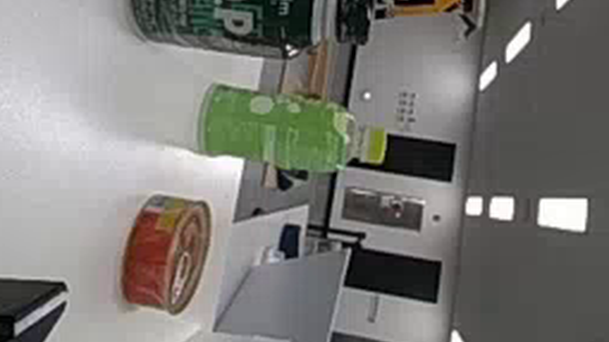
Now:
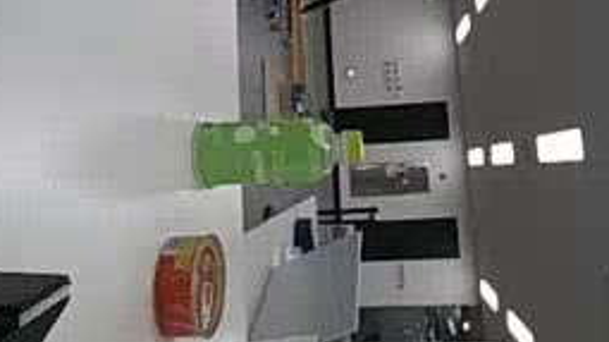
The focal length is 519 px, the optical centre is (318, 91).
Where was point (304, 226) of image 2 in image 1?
[292, 232]
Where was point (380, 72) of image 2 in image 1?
[396, 102]
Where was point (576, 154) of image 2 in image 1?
[578, 224]
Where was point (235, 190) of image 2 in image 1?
[236, 164]
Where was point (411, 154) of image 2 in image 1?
[410, 189]
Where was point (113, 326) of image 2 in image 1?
[73, 272]
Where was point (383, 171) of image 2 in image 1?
[378, 199]
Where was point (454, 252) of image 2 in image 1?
[433, 296]
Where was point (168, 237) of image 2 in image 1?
[155, 193]
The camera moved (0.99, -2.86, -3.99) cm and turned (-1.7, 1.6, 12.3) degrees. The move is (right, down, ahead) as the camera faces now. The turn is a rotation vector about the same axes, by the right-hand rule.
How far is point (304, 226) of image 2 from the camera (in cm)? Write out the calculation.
Match in image 1: (292, 232)
Lens distortion: small
Without the rotation = (292, 232) rotated by (1.7, -1.6, -12.3) degrees = (307, 220)
Disparity in y = 220 − 226 = -6 px, too small to triangulate
Estimated depth ≈ 157.2 cm
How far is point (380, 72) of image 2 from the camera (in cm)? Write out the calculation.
Match in image 1: (396, 102)
Lens distortion: small
Without the rotation = (396, 102) rotated by (1.7, -1.6, -12.3) degrees = (380, 71)
Disparity in y = 71 − 72 = -1 px, too small to triangulate
Estimated depth ≈ 830.8 cm
